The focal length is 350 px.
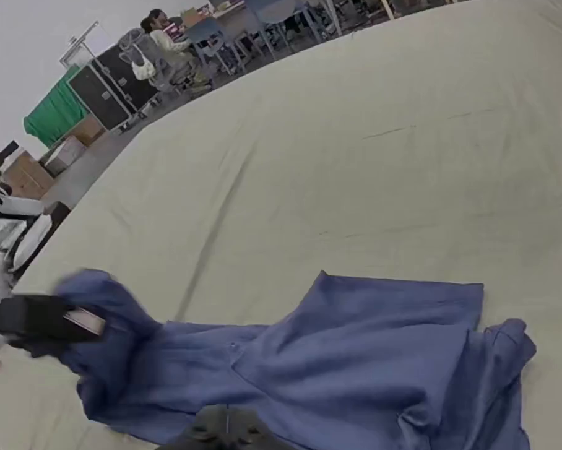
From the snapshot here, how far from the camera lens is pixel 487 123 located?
18.13 inches

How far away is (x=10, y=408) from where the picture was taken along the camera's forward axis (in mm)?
502

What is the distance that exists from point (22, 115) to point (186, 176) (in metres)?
10.092

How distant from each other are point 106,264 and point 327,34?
348.7 cm

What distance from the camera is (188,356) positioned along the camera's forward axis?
37.9 cm

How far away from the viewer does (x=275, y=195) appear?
579 mm

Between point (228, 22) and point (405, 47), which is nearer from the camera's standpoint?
point (405, 47)

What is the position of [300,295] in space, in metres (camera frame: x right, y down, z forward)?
(0.023, 0.080, 0.400)

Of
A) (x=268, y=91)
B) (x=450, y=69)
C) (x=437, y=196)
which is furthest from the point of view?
(x=268, y=91)

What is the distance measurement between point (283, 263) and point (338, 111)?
1.301 feet

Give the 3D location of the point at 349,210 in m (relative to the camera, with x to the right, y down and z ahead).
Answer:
(0.092, -0.021, 0.468)

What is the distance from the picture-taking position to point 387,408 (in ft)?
0.817

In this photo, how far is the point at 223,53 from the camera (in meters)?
3.972

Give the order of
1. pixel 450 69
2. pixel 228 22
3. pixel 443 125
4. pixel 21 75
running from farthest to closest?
pixel 21 75, pixel 228 22, pixel 450 69, pixel 443 125

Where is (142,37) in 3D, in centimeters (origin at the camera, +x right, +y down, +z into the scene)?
(-138.7, -204.5, 324.0)

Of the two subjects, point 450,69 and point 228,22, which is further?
point 228,22

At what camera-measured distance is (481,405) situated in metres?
0.214

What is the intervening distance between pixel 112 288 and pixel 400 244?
32.5 centimetres

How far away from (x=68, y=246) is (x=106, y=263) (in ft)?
1.238

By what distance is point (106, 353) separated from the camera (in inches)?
13.74

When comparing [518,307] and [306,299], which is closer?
[518,307]

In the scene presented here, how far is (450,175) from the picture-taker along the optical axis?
1.392ft

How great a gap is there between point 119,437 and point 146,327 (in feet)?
0.491
